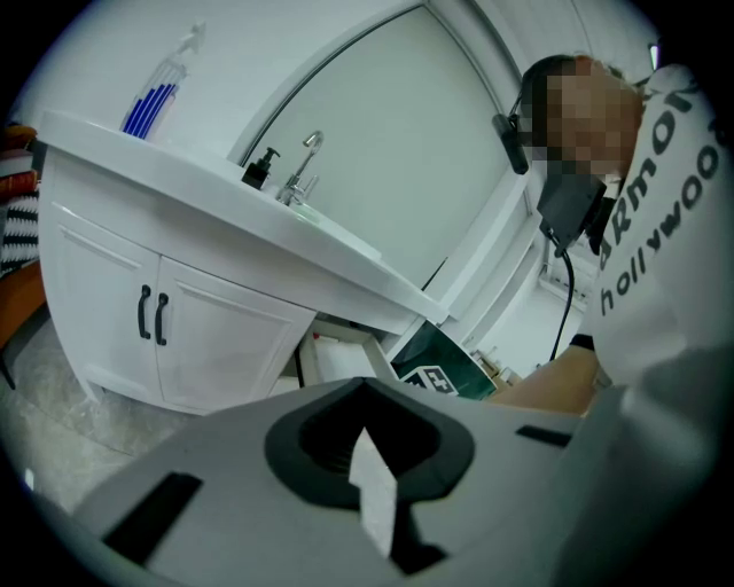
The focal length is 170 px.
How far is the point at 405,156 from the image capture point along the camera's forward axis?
0.840 meters

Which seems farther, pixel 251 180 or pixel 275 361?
pixel 251 180

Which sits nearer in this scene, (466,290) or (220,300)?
(220,300)

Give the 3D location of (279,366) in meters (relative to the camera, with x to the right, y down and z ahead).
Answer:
(-0.207, 0.175, 0.367)

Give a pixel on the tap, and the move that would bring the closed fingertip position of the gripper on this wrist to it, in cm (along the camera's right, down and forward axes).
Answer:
[304, 166], offset (-21.7, -47.8, 37.9)

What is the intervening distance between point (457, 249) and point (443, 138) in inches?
35.20

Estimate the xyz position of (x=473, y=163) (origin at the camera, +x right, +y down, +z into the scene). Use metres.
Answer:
(0.826, -1.008, 1.033)

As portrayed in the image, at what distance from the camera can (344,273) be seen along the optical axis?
0.280 meters

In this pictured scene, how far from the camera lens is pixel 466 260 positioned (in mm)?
1332

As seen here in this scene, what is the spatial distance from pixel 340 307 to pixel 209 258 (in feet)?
0.822

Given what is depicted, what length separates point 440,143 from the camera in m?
0.866

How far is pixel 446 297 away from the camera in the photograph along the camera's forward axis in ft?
4.641

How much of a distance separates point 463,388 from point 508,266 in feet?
6.059

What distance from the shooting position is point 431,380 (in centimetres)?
24.6

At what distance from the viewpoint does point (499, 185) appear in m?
1.234

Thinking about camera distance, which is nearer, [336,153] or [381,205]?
[336,153]

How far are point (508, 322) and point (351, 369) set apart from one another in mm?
3618

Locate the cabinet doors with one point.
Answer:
(147, 314)

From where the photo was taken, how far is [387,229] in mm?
1064
